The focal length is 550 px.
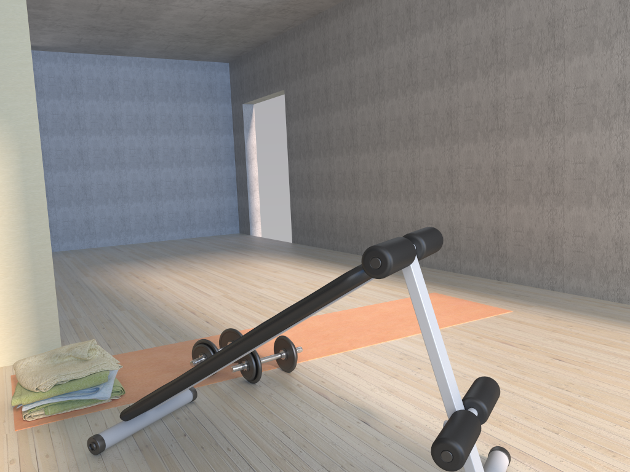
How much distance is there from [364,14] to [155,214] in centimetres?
451

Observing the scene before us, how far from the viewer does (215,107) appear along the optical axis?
28.7 feet

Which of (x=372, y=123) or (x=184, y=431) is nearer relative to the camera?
(x=184, y=431)

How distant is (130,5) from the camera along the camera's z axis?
18.7 ft

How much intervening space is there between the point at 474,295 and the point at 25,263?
9.49ft

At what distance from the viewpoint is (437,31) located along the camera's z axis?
4.71 meters

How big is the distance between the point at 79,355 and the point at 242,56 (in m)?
6.79

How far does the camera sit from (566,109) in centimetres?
374

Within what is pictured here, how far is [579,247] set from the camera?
3751 mm

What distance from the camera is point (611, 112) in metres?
3.47

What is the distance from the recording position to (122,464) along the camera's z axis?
1.80 metres

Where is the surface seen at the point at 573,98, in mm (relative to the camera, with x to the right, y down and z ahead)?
(1746, -932, 3682)

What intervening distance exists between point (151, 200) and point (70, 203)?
44.5 inches

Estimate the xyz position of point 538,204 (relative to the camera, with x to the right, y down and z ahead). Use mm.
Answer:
(1637, -233, 4004)

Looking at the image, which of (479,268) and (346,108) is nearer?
(479,268)

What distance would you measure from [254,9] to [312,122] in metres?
1.44

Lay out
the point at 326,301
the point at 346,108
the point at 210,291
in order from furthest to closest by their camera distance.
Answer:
the point at 346,108 > the point at 210,291 > the point at 326,301

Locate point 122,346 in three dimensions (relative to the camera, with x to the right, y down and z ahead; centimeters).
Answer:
(-109, 63, 309)

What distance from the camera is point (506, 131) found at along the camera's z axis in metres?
4.19

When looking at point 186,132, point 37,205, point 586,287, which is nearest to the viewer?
point 37,205

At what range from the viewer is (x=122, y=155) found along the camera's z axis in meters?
8.08

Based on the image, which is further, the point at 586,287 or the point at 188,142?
the point at 188,142

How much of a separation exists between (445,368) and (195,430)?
1042 millimetres
